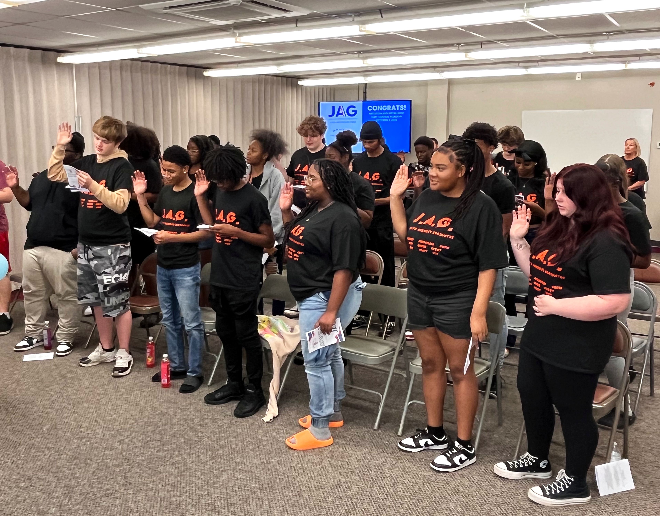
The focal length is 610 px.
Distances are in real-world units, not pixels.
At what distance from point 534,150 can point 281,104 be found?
7065mm

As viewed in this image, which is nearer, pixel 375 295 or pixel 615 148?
pixel 375 295

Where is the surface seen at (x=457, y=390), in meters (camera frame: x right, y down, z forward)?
(0.63, 0.65, 3.01)

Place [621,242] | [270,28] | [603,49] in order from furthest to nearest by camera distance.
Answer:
[603,49] > [270,28] > [621,242]

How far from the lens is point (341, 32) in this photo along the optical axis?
5469 millimetres

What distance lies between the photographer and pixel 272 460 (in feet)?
10.4

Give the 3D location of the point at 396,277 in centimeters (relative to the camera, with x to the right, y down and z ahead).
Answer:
(67, 19, 617)

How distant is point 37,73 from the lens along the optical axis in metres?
7.34

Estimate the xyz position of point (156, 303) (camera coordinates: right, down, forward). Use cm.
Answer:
(-130, 34, 459)

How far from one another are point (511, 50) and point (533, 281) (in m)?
5.19

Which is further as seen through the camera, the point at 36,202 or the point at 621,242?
the point at 36,202

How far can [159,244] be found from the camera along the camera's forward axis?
394 centimetres

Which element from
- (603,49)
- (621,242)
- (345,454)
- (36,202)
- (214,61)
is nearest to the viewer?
(621,242)

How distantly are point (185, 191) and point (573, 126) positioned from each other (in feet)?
25.8

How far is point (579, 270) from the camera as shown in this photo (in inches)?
98.2

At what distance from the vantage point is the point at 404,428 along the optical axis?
3561mm

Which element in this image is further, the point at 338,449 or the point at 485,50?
the point at 485,50

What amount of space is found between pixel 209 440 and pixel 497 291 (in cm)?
197

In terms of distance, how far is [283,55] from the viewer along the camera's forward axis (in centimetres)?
808

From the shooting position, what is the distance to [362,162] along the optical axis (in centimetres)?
529

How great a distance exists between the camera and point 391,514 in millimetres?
2699

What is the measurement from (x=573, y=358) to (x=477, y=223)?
0.71 m

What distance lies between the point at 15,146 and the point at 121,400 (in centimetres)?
465
